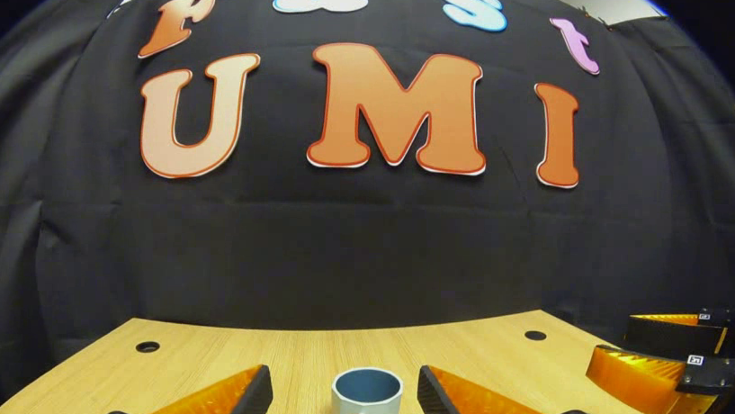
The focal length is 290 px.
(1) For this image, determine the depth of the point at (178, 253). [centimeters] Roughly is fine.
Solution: around 64 centimeters
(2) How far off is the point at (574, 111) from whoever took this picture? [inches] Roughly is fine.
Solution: around 29 inches
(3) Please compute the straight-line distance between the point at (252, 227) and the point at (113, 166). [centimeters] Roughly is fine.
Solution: around 52 centimeters
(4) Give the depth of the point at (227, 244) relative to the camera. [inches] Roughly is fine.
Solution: around 26 inches
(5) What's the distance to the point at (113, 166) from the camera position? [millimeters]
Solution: around 633 millimeters
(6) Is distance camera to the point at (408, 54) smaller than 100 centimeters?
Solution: yes
